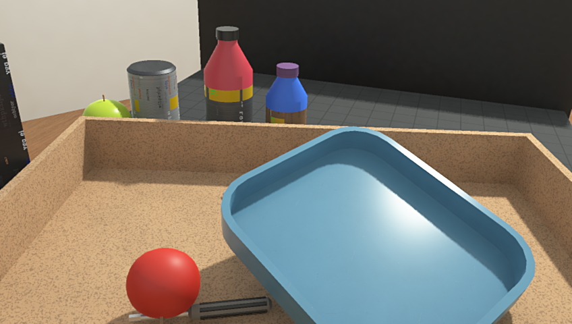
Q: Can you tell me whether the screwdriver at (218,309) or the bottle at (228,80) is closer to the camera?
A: The screwdriver.
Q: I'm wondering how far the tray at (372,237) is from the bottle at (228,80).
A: About 302 mm.
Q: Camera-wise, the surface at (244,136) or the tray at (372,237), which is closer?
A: The tray at (372,237).
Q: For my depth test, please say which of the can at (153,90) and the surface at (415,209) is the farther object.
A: The can at (153,90).
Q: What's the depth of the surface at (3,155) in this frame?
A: About 525 mm.
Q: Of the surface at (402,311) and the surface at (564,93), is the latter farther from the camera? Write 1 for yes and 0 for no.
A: 1
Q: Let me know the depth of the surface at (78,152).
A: About 639 mm.
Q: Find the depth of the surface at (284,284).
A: About 402 mm.
